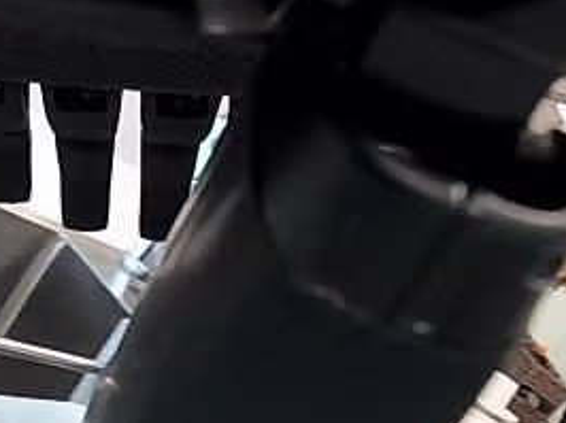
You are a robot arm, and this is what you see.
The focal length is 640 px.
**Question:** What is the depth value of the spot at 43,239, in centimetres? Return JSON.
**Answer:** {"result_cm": 49.0}

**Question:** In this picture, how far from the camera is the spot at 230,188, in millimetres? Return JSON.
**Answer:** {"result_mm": 74}

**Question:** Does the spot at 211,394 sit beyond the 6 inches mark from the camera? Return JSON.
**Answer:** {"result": false}

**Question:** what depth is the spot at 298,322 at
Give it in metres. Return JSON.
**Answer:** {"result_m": 0.071}

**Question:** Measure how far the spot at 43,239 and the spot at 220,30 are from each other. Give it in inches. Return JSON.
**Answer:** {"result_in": 18.4}

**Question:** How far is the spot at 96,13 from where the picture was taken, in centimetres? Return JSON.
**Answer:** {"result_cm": 5.9}

